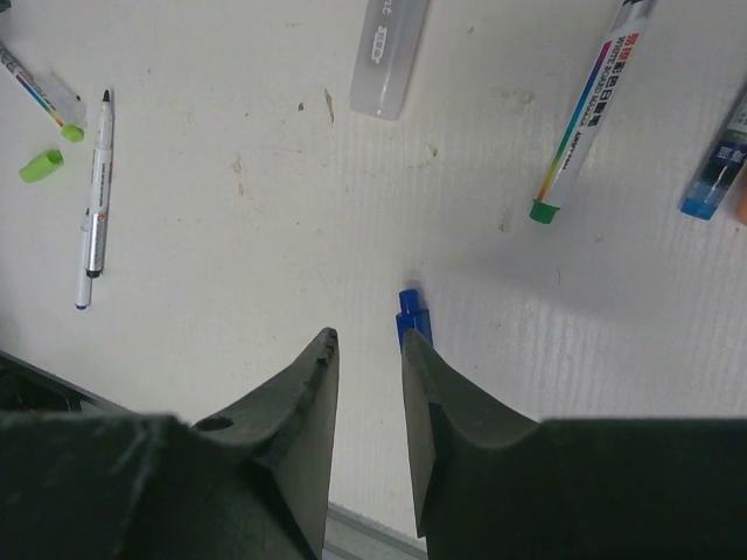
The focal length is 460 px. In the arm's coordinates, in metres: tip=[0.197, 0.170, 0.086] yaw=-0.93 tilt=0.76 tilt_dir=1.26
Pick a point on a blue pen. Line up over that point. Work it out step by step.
Blue pen: at (719, 169)
Going straight down, the gripper lands at: (445, 284)
Offset right in the picture: about 0.094 m
Offset up in the picture: about 0.054 m
Picture right, in the arm's axes = (cos(yaw), sin(yaw)) = (cos(-0.93), sin(-0.93)) = (0.598, -0.802)
Picture up, in the arm's axes = (-sin(yaw), cos(yaw)) = (0.802, 0.598)
Move = offset right * picture right + offset up * picture up = 0.094 * (0.598, -0.802) + 0.054 * (0.802, 0.598) = (0.100, -0.043) m
Goal = tip + move = (0.197, 0.170) + (0.100, -0.043) = (0.297, 0.127) m
Length of the move = sqrt(0.100^2 + (-0.043)^2) = 0.109 m
Lined up before the move (within 0.02 m)? 0.109 >= 0.02, so no
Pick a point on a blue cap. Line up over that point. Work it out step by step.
Blue cap: at (413, 317)
Going straight down, the gripper lands at: (445, 284)
Offset right in the picture: about -0.010 m
Offset up in the picture: about -0.015 m
Picture right, in the arm's axes = (cos(yaw), sin(yaw)) = (cos(-0.93), sin(-0.93)) = (0.598, -0.802)
Picture up, in the arm's axes = (-sin(yaw), cos(yaw)) = (0.802, 0.598)
Move = offset right * picture right + offset up * picture up = -0.010 * (0.598, -0.802) + (-0.015) * (0.802, 0.598) = (-0.018, -0.001) m
Goal = tip + move = (0.197, 0.170) + (-0.018, -0.001) = (0.179, 0.169) m
Length of the move = sqrt((-0.018)^2 + (-0.001)^2) = 0.018 m
Lined up before the move (within 0.02 m)? 0.018 < 0.02, so yes
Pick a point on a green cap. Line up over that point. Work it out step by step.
Green cap: at (48, 162)
Going straight down, the gripper lands at: (445, 284)
Offset right in the picture: about -0.294 m
Offset up in the picture: about 0.051 m
Picture right, in the arm's axes = (cos(yaw), sin(yaw)) = (cos(-0.93), sin(-0.93)) = (0.598, -0.802)
Picture up, in the arm's axes = (-sin(yaw), cos(yaw)) = (0.802, 0.598)
Move = offset right * picture right + offset up * picture up = -0.294 * (0.598, -0.802) + 0.051 * (0.802, 0.598) = (-0.135, 0.266) m
Goal = tip + move = (0.197, 0.170) + (-0.135, 0.266) = (0.062, 0.436) m
Length of the move = sqrt((-0.135)^2 + 0.266^2) = 0.298 m
Lined up before the move (within 0.02 m)? 0.298 >= 0.02, so no
